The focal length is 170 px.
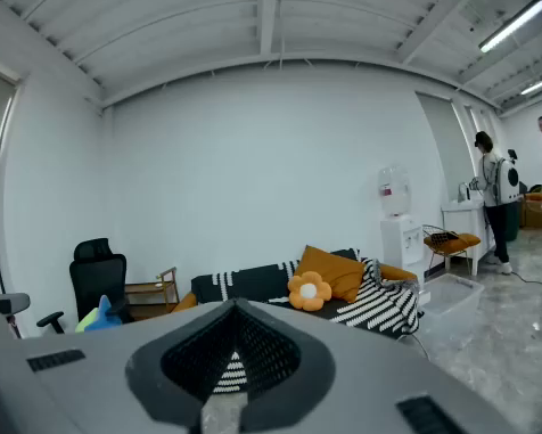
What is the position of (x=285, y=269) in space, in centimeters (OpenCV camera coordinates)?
(12.8, 44.7, 144.7)

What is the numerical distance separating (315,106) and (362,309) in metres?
1.78

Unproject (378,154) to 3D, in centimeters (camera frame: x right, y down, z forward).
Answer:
(113.6, -63.8, 164.0)

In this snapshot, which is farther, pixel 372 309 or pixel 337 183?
pixel 337 183

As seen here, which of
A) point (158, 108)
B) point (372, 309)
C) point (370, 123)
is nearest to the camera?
point (372, 309)

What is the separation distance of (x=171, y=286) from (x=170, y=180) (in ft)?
3.20

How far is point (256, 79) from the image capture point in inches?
58.56

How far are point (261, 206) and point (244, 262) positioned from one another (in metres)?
0.51

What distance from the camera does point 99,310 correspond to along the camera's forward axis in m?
0.56

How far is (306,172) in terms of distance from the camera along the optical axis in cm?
154.0

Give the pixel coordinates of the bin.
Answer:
(457, 289)

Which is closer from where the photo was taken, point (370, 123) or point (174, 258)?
point (174, 258)

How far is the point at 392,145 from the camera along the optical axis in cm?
166.7

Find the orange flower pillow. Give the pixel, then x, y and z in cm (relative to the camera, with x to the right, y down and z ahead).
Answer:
[308,289], at (27.7, 52.2, 119.5)

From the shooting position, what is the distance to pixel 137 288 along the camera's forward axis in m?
1.09

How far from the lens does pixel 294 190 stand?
1.52 m

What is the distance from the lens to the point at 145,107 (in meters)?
1.33

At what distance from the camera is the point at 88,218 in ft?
3.24

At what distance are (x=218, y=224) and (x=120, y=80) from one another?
6.298 ft
